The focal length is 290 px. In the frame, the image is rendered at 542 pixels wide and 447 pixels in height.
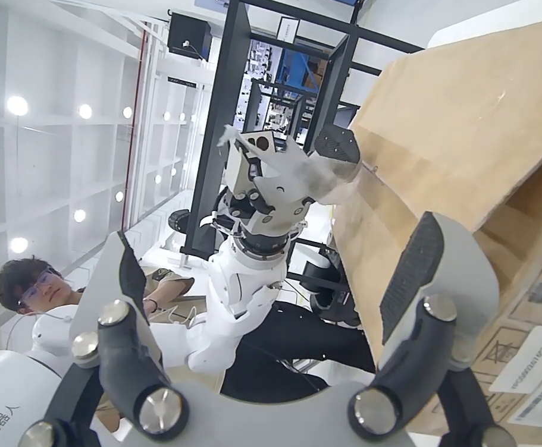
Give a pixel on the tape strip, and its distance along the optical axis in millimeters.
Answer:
[320,170], 291 millimeters

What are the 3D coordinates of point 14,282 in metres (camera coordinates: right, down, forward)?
(-0.891, 0.211, 1.030)

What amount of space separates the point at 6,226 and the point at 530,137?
5.264 m

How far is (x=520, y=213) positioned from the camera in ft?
0.409

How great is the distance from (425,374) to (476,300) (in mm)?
26

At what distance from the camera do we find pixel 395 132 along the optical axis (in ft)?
0.827

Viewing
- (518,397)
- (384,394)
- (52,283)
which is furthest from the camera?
(52,283)

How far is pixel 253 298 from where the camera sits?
40.7 cm

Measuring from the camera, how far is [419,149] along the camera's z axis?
0.664 ft

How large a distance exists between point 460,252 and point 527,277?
0.078 m

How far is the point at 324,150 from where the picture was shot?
0.948ft

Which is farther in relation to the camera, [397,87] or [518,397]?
[397,87]

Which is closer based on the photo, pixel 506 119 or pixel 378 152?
pixel 506 119

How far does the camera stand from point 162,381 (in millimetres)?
70

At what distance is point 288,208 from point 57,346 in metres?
0.491

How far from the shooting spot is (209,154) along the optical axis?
0.883m

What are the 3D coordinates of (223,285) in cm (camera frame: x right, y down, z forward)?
(-6.1, 8.4, 39.4)

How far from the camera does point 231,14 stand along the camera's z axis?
74.2cm
